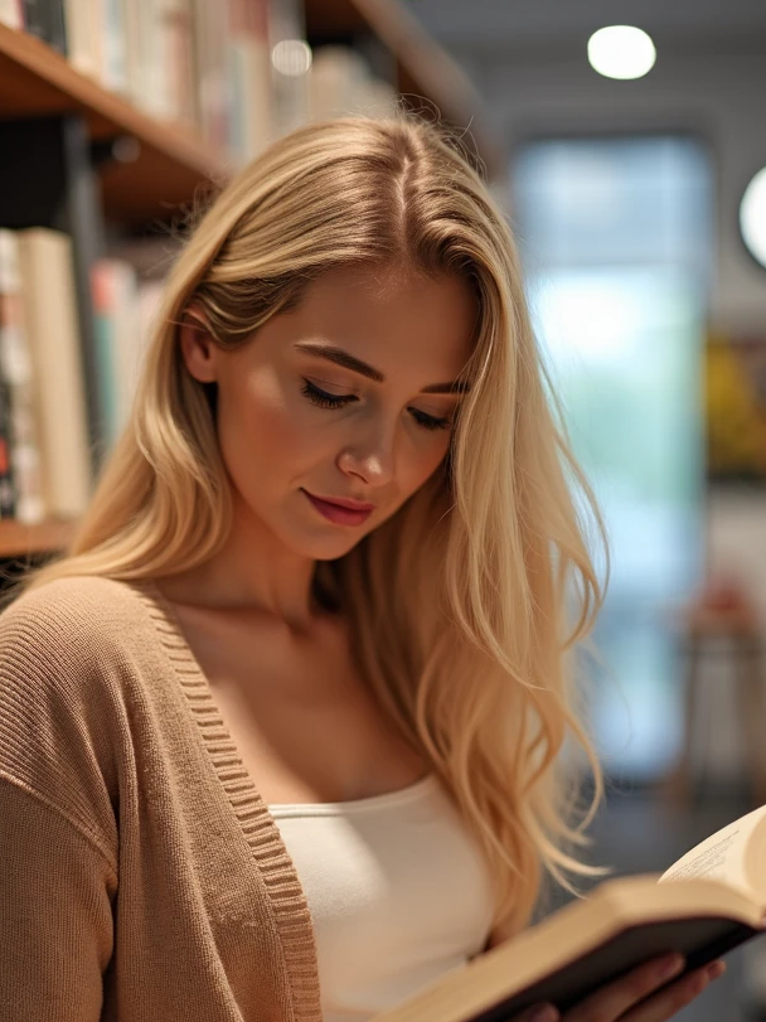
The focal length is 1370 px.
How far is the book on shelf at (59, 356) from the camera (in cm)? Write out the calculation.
Endpoints: (41, 228), (72, 519)
True span ≈ 31.5 cm
Apparent span = √((72 − 41)² + (519 − 228)²) = 293 px
Distance from the camera = focal length × true span / apparent span = 1370 × 31.5 / 293 = 147.3 cm
